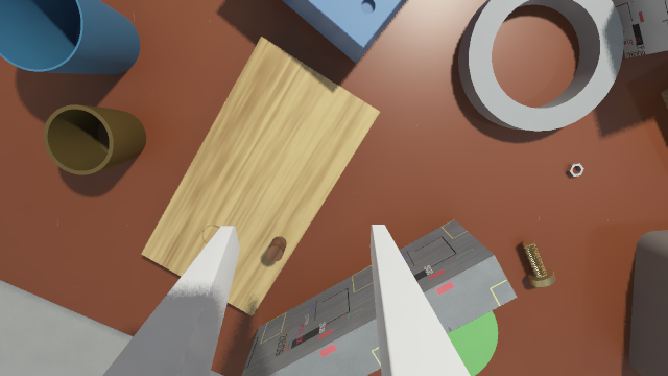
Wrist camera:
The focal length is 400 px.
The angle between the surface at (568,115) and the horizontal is 0 degrees.
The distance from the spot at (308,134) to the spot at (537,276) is 9 inches.
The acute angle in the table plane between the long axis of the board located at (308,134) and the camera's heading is 31 degrees.
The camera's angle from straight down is 11 degrees.
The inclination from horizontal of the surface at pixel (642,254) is 90 degrees.
